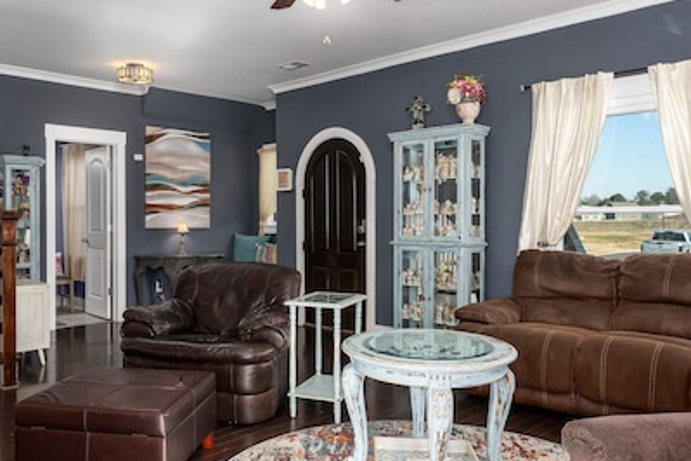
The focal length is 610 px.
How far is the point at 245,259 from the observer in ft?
25.5

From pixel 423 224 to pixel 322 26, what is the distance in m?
1.87

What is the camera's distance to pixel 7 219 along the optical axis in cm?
427

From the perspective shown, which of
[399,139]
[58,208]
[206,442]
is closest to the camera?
[206,442]

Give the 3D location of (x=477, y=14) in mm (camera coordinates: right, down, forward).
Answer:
(985, -1636, 4732)

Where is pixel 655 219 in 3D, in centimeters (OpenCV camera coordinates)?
(225, -8, 465)

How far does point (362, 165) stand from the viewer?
6.35 m

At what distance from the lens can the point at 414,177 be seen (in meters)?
5.50

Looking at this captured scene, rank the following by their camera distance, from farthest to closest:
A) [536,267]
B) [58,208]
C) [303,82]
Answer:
[58,208] → [303,82] → [536,267]

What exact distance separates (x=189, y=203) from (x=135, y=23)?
314 centimetres

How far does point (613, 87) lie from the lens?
4.68m

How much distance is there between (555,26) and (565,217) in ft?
4.90

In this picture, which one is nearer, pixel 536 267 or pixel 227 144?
pixel 536 267

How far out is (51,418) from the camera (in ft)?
8.44

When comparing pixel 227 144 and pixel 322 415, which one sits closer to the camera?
pixel 322 415

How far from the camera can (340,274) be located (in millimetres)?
6488

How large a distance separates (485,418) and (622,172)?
2.21 metres

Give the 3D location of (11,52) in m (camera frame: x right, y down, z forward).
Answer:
(-3.14, -1.67, 5.47)

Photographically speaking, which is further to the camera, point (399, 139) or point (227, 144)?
point (227, 144)

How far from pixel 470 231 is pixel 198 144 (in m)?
3.94

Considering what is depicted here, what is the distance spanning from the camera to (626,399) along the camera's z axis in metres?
3.54

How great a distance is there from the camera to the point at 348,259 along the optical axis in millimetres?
6419

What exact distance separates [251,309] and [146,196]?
143 inches
